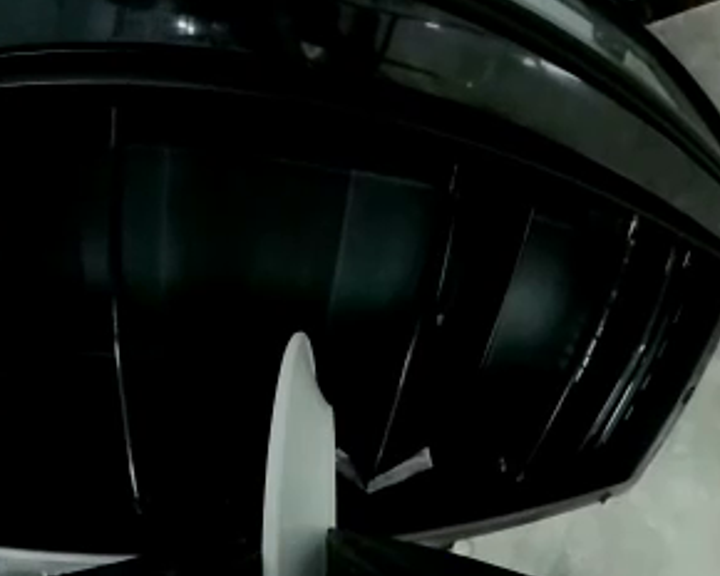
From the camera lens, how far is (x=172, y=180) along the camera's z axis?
396 millimetres

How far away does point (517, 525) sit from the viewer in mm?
363

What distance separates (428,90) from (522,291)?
36.4 centimetres

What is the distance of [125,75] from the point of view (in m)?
0.13

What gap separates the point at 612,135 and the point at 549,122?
3.6cm

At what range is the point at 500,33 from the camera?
5.20 inches

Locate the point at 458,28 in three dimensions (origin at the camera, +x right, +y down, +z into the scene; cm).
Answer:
(3.9, -9.8, 13.2)

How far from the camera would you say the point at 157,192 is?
0.39 m

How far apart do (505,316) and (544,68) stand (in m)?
0.37

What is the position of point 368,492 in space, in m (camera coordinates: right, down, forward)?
(0.013, 0.195, 0.328)

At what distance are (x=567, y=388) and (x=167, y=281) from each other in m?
0.47

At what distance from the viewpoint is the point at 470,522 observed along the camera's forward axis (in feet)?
1.08

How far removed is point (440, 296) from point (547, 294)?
154mm

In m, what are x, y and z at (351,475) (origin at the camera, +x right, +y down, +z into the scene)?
(-0.005, 0.181, 0.337)

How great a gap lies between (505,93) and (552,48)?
29 millimetres

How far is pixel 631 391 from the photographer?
43.1 cm

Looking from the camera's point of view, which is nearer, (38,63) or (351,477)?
(38,63)

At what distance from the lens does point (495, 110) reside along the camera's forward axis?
0.560ft

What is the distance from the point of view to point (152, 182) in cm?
38.8
